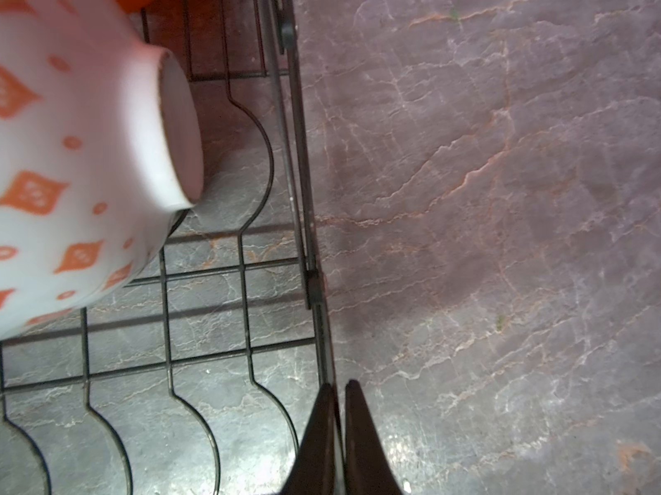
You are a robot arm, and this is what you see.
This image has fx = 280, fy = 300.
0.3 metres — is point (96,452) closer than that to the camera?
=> yes
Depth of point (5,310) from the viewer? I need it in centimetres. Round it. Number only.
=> 7
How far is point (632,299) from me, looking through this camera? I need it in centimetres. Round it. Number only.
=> 16
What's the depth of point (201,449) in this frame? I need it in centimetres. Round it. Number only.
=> 15
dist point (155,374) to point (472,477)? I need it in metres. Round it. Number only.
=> 0.18
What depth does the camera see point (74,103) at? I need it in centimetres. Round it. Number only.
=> 6
